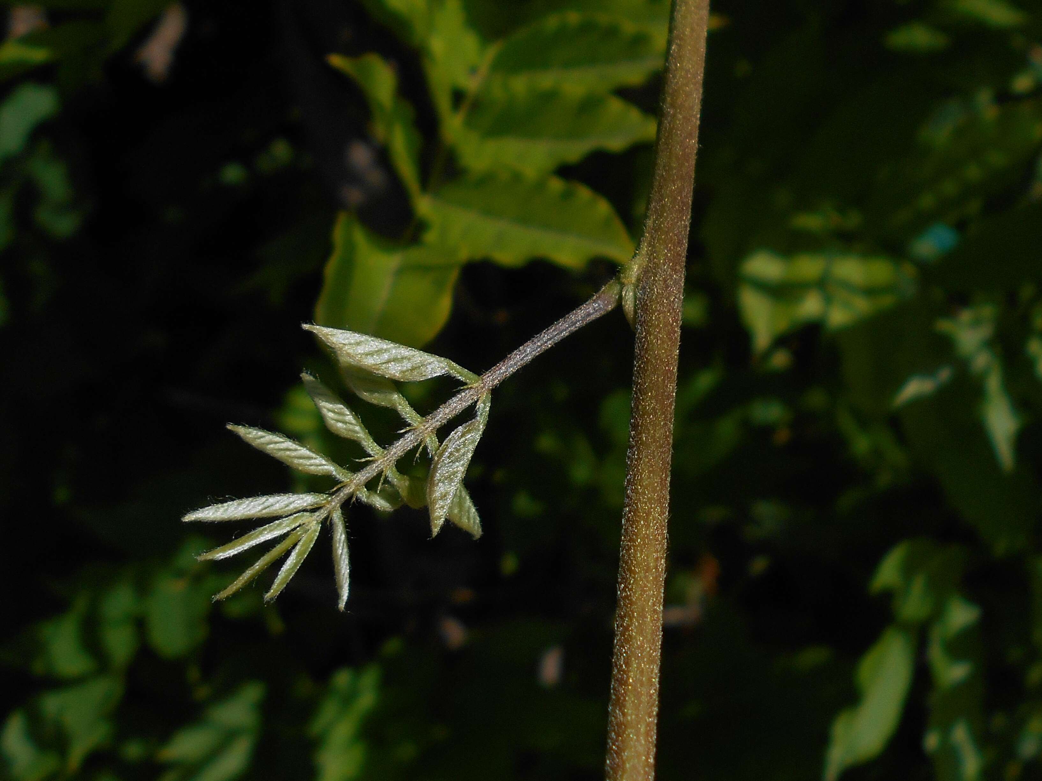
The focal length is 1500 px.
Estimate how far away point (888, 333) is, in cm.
34.6
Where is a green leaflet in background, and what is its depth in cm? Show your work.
Location: (526, 220)
Edges: (422, 207), (628, 236)
Size in pixels = √((628 − 422)² + (236 − 207)²) = 208 px
Real size ≈ 4.2 cm
Depth = focal length × real size / size in pixels = 1500 × 4.2 / 208 = 30.3 cm
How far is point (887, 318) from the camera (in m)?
0.346
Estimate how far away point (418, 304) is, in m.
0.289
